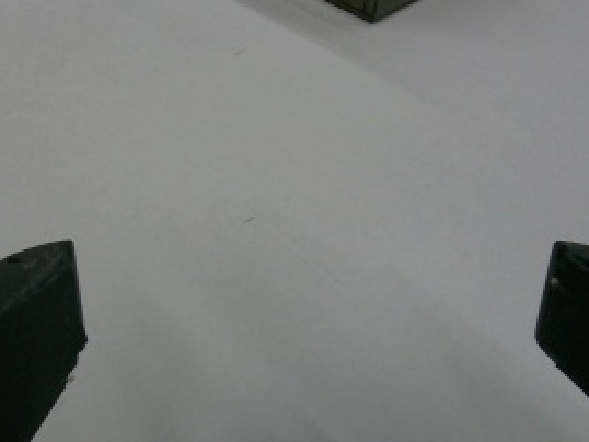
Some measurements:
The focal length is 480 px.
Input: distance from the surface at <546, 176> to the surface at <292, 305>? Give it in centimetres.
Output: 14
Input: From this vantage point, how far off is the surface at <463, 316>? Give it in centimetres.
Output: 17
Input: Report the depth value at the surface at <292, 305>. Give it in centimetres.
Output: 17
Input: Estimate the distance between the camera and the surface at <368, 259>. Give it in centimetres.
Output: 18
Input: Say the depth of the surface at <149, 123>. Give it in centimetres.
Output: 22
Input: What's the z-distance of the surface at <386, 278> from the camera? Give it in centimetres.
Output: 18
